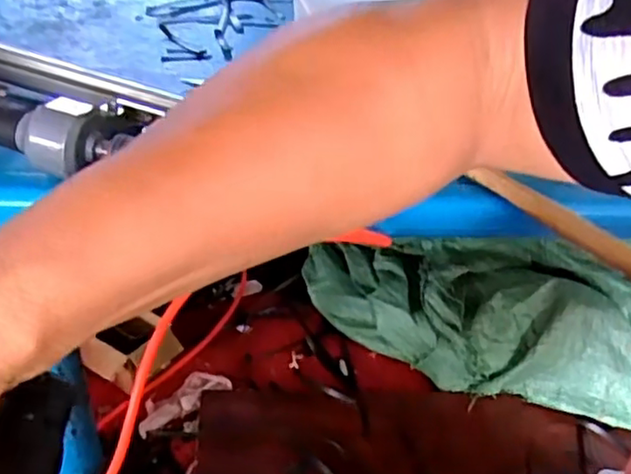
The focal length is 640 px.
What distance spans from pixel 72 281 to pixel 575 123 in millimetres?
162

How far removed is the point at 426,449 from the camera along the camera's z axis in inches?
34.96

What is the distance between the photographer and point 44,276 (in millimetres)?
163

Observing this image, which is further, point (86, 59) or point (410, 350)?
point (410, 350)

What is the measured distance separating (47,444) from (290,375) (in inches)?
33.11

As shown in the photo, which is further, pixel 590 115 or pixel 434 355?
pixel 434 355

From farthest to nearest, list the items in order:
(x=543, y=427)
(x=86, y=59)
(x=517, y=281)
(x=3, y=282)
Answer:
(x=517, y=281), (x=543, y=427), (x=86, y=59), (x=3, y=282)

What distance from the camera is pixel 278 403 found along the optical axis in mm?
919

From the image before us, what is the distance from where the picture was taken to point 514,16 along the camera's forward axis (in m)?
0.22

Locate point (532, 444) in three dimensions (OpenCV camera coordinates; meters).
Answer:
(0.315, 0.300, 0.916)

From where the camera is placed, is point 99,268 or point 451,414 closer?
point 99,268

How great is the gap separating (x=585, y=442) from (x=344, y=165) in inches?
34.61

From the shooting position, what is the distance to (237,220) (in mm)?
198

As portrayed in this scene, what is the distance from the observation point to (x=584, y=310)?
0.94m

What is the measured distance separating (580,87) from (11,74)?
19.34 inches

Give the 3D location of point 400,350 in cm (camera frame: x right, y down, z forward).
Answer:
(13.6, 18.0, 101.3)

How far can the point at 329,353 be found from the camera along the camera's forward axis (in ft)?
3.43

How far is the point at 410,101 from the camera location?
21.0cm

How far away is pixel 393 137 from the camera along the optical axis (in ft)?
0.69

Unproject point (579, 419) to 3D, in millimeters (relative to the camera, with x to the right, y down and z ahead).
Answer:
(402, 276, 958)

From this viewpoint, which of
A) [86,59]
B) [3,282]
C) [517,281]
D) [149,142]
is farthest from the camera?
[517,281]

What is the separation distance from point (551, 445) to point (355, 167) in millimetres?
845

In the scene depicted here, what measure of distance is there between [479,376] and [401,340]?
0.13 metres
